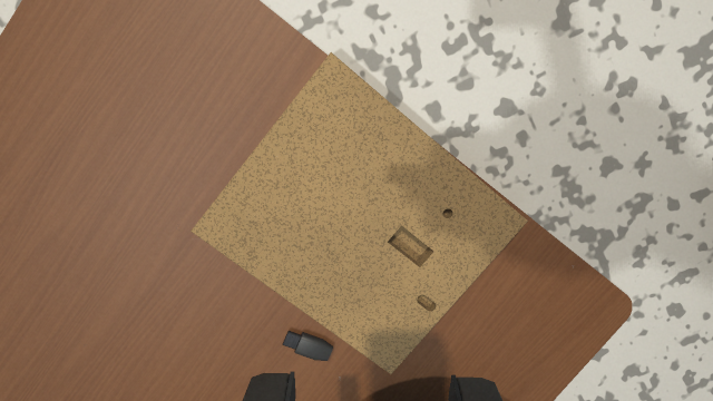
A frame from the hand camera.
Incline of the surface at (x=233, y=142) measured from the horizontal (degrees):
0
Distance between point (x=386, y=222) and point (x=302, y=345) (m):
0.08
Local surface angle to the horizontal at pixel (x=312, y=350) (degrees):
1
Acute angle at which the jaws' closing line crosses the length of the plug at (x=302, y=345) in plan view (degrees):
22
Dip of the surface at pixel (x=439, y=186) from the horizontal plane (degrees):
0
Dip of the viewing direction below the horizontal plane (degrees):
77
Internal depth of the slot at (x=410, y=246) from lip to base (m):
0.01
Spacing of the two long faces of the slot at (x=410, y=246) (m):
0.01
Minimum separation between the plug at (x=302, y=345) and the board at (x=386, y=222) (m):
0.01
